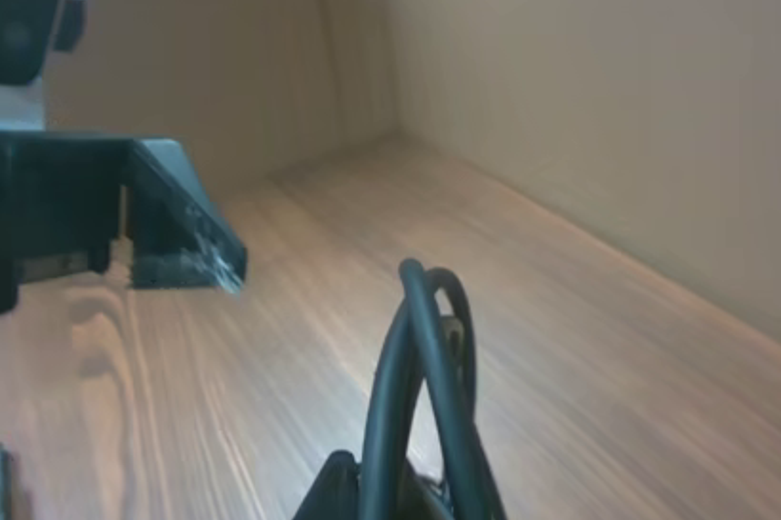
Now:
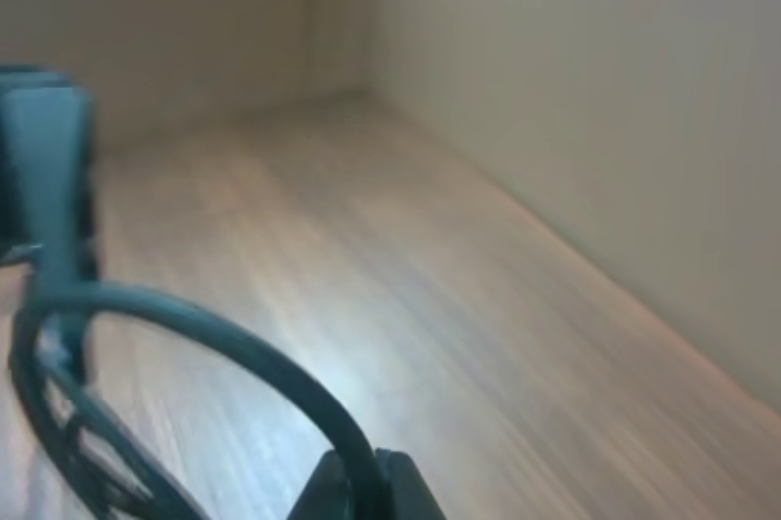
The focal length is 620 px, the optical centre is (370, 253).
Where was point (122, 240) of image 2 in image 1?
[185, 298]
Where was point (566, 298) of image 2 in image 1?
[615, 296]
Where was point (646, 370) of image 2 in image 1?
[706, 355]
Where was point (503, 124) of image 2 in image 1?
[530, 139]
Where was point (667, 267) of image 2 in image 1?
[712, 251]
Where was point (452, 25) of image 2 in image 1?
[467, 54]
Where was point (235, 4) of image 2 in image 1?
[263, 69]
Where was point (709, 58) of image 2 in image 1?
[713, 40]
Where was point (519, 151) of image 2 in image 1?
[548, 162]
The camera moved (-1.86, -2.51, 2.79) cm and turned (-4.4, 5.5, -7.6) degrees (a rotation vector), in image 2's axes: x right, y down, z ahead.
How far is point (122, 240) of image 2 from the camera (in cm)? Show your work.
In image 1: (185, 298)
Lens distortion: small
With the camera's turn undone = (185, 298) rotated by (4.4, -5.5, 7.6) degrees = (117, 221)
Disparity in y = 221 − 240 = -19 px
Pixels from centre = 221 − 253 = -32 px
Depth = (focal length × move down − pixels from centre × move ahead) / disparity = (620 × (-2.51) − (-32) × 2.79) / (-19) = (-1556.2 − (-89.28)) / (-19) = -1466.92 / (-19) = 77.2 cm
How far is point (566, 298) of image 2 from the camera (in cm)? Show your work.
In image 1: (615, 296)
Lens distortion: small
With the camera's turn undone = (615, 296) rotated by (4.4, -5.5, 7.6) degrees = (543, 275)
Disparity in x = 543 − 566 = -23 px
Pixels from centre = 543 − 370 = 173 px
Depth = (focal length × move right − pixels from centre × move ahead) / disparity = (620 × (-1.86) − 173 × 2.79) / (-23) = (-1153.2 − 482.67) / (-23) = -1635.87 / (-23) = 71.1 cm
